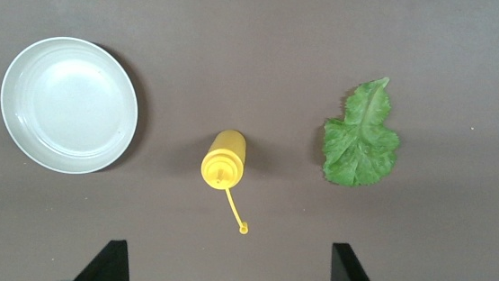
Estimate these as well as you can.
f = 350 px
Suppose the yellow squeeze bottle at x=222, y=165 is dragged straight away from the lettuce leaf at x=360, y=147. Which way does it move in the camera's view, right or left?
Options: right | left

left

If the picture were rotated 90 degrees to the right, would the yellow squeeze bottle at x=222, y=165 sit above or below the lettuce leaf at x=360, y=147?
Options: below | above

above

